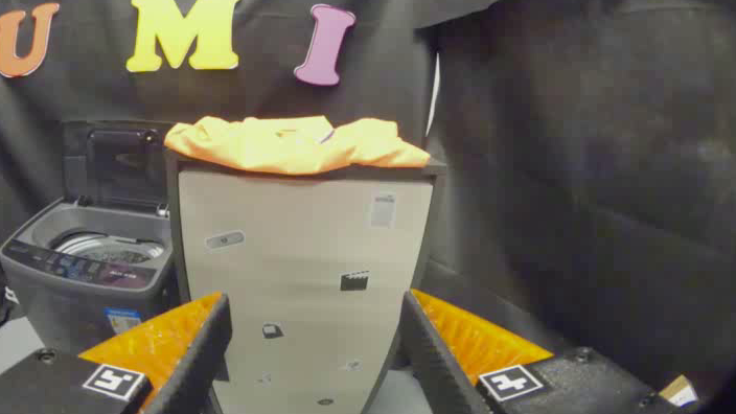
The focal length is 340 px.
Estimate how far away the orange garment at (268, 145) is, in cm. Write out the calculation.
Physical size ~ 32.1 cm
Edges: (166, 145), (413, 145)
Size in the image = 413 - 166 = 247 px
Distance from the camera = focal length * physical size / size in the image = 340 * 32.1 / 247 = 44.2 cm
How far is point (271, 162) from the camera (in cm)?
39.9
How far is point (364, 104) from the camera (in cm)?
103.7
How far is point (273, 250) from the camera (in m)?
0.444
